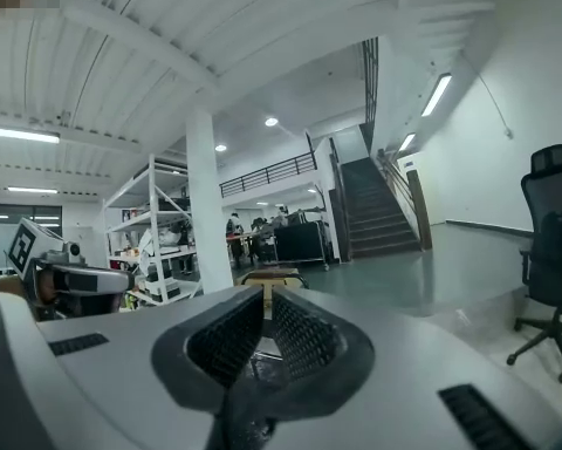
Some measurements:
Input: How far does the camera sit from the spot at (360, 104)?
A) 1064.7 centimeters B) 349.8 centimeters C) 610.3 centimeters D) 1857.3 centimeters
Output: C
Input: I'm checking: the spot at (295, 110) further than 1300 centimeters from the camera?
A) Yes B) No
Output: B
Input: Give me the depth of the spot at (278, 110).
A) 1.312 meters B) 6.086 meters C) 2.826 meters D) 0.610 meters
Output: B
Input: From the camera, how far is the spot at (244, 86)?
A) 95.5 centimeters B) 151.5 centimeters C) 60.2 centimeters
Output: B
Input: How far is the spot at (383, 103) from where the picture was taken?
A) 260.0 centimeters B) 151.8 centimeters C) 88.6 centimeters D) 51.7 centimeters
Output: A
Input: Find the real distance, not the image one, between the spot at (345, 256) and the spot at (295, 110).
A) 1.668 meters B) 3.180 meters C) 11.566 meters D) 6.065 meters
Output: D
